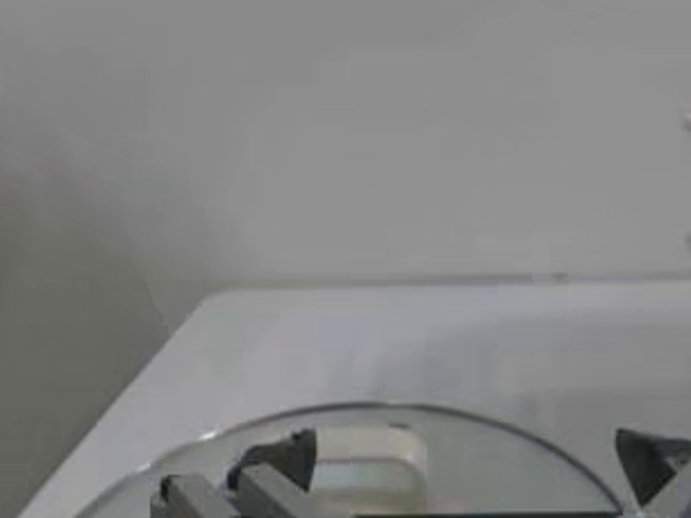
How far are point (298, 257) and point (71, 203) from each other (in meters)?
0.217

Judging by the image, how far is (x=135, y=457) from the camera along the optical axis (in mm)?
457

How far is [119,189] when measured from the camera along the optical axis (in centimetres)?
71.3

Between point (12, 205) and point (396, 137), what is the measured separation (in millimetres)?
368

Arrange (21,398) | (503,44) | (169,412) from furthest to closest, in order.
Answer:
(21,398), (503,44), (169,412)

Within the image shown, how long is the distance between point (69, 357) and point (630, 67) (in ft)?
1.973

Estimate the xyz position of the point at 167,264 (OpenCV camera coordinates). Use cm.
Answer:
(-16.6, 0.6, 73.0)

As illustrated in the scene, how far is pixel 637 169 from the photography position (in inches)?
24.65

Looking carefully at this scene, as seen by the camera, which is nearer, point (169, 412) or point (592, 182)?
point (169, 412)

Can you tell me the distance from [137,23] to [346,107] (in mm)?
191

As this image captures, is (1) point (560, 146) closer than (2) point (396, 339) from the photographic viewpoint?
No

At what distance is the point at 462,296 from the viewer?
0.651 metres

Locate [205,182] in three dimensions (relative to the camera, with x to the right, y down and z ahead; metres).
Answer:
(-0.124, -0.069, 0.696)

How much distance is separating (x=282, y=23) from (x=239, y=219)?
0.179m

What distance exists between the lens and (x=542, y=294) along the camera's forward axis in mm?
642

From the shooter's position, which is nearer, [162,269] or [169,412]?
[169,412]

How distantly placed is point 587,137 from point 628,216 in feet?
0.267

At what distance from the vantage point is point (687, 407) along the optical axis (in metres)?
0.449

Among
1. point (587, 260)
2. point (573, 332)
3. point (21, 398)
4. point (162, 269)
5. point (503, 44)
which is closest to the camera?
point (573, 332)

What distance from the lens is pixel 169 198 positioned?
70.7cm

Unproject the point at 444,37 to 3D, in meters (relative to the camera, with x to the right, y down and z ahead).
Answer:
(0.084, -0.184, 0.619)

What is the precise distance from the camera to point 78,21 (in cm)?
66.8

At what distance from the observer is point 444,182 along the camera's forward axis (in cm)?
65.9
